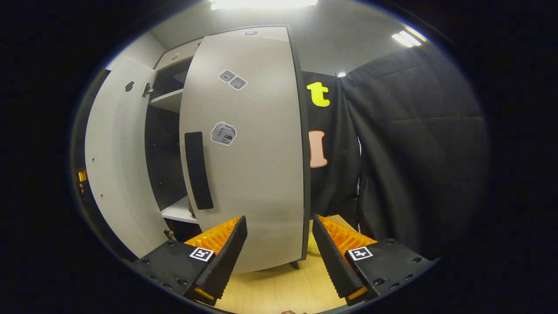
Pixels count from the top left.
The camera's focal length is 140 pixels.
Operator: So is the spot at (334,75) further from the camera than 100 in, would you say? Return a boolean.
Robot: False
Operator: Find the distance between the spot at (384,209) and the camera.
Robot: Maybe 28 in.
Operator: How far is the spot at (264,192) from me, looking through this camera?
Robot: 11 in, roughly.
Operator: Taking depth into account, what's the distance between the spot at (334,75) and the spot at (277,76)?
Robot: Best guess: 50 in.
Operator: nearer the camera? the spot at (277,76) or the spot at (382,82)
Robot: The spot at (277,76) is closer to the camera.
Operator: From where this photo was taken, how far away is the spot at (273,140)?
Robot: Somewhere near 11 in.
Operator: Give me the range from the camera to the spot at (220,69).
Robot: I'd say 9 in.
